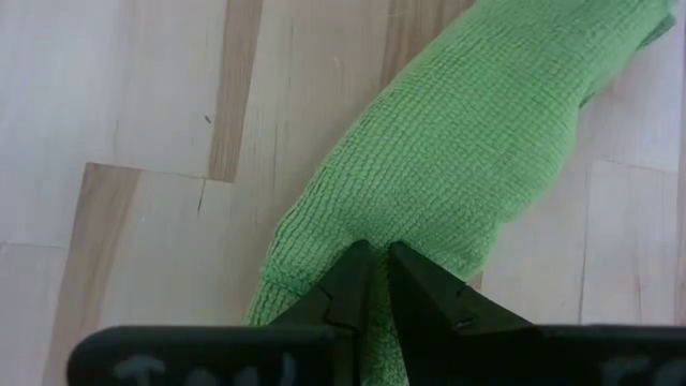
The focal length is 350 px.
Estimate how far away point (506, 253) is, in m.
0.119
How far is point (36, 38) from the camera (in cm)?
9.3
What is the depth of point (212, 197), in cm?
10.1
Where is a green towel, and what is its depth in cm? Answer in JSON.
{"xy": [446, 160], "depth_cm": 10.8}
